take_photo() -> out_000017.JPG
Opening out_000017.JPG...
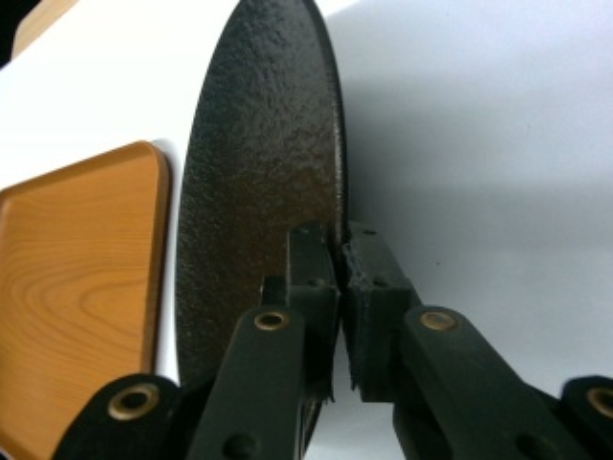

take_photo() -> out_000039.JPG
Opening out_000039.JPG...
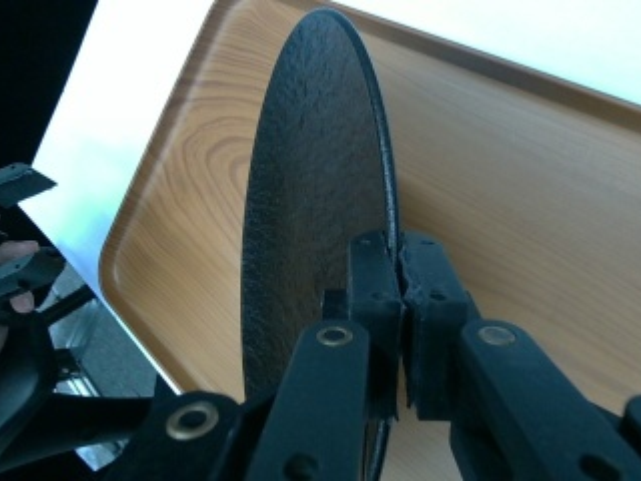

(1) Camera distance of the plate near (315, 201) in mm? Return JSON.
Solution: {"estimate_mm": 181}
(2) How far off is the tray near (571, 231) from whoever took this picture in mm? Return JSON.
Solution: {"estimate_mm": 185}
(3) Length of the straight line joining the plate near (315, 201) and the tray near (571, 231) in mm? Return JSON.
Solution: {"estimate_mm": 115}
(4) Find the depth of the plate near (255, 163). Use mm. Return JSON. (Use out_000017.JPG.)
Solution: {"estimate_mm": 182}
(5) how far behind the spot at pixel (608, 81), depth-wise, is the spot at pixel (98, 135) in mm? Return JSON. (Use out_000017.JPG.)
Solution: {"estimate_mm": 238}
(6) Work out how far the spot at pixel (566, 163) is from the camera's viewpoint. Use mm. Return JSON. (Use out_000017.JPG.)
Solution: {"estimate_mm": 146}
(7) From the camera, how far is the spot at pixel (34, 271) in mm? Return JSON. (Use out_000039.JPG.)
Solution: {"estimate_mm": 261}
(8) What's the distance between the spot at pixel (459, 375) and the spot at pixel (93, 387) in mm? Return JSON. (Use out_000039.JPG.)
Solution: {"estimate_mm": 1916}
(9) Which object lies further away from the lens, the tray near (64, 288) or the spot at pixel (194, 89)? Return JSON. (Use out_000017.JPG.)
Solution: {"estimate": "tray near (64, 288)"}
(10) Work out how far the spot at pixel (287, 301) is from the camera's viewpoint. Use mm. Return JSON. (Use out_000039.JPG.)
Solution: {"estimate_mm": 206}
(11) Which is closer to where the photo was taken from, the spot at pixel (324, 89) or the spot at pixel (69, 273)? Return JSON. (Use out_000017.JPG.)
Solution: {"estimate": "spot at pixel (324, 89)"}
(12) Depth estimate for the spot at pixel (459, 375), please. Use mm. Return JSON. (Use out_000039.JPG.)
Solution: {"estimate_mm": 73}
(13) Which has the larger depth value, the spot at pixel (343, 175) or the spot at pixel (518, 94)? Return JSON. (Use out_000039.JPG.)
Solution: {"estimate": "spot at pixel (518, 94)"}
